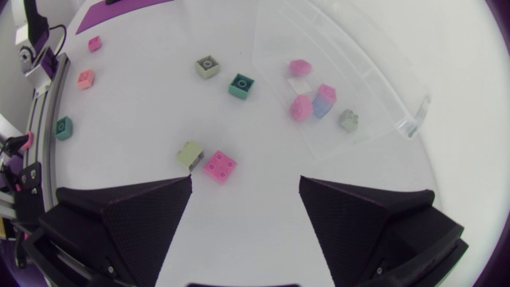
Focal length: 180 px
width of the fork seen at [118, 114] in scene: Fork not visible.
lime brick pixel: [190, 154]
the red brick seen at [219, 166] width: 0.031 meters.
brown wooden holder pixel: Not visible.
